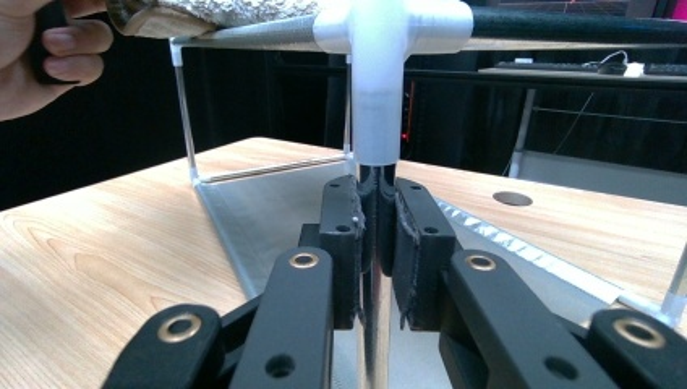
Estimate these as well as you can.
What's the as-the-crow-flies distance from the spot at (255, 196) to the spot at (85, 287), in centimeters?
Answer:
about 22.2 centimeters
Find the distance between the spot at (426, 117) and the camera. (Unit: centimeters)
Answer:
about 191.1 centimeters
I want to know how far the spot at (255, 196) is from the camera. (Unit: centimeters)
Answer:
about 48.5 centimeters
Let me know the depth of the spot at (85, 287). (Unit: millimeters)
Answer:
about 305 millimeters
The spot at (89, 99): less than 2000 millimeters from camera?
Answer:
yes
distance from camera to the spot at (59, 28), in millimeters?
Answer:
about 220 millimeters
